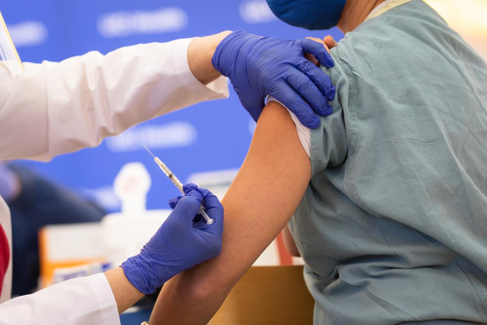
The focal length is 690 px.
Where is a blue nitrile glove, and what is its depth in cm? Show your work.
Pixel: (276, 73)
Edges: (216, 49), (333, 97)
Apparent size = sqrt((333 - 216)^2 + (97 - 49)^2) = 126 px
True size ≈ 16.5 cm
Depth = focal length * true size / apparent size = 690 * 16.5 / 126 = 90.4 cm
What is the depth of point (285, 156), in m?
0.834
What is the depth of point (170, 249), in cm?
85.1
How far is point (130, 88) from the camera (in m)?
1.101
